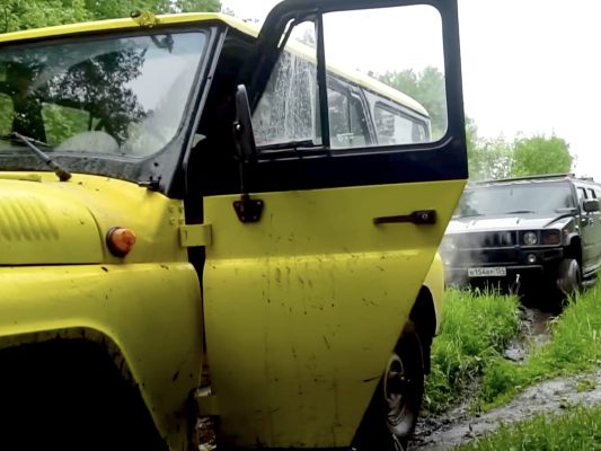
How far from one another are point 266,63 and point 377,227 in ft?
2.65

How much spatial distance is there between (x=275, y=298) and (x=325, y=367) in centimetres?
34

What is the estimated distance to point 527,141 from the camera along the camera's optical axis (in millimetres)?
30165

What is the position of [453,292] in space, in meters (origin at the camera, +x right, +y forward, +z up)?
(1.85, 8.88, -0.81)

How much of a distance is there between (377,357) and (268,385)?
45 cm

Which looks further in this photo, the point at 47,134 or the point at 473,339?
the point at 473,339

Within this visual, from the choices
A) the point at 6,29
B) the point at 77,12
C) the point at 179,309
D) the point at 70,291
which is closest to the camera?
the point at 70,291

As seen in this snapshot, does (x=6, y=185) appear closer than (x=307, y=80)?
Yes

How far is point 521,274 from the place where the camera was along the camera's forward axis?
31.7 ft

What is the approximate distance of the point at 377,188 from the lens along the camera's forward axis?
296 centimetres

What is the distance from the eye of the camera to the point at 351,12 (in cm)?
292

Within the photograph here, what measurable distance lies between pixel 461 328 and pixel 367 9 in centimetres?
475

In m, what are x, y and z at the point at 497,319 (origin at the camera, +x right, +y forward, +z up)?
(2.16, 8.05, -1.03)

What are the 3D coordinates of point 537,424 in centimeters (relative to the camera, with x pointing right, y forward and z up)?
(134, 415, -113)

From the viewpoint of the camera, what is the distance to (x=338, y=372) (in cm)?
298

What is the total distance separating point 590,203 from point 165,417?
993 cm

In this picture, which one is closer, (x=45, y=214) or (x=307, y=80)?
(x=45, y=214)

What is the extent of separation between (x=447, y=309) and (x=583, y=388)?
219cm

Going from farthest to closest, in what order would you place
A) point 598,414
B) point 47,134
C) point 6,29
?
point 6,29, point 598,414, point 47,134

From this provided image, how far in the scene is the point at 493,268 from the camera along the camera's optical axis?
385 inches

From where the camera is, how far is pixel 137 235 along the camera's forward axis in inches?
106

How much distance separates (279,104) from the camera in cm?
316

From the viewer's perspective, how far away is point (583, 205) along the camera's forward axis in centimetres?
1094
